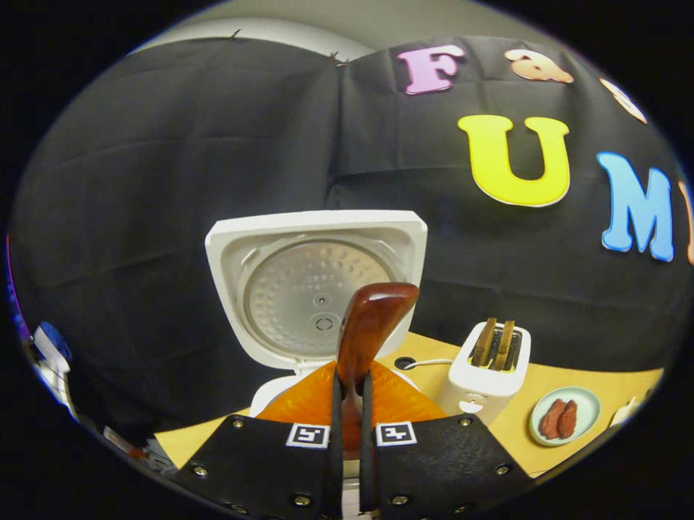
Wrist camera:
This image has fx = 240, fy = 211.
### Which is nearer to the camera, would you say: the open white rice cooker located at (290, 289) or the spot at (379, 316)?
the spot at (379, 316)

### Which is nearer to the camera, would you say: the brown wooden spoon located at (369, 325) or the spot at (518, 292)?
the brown wooden spoon located at (369, 325)

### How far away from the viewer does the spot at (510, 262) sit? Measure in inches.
20.3 inches

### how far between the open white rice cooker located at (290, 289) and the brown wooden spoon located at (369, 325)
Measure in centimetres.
17.7 centimetres

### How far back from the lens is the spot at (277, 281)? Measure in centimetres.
24.4 centimetres

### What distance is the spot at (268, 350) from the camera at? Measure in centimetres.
28.1 centimetres

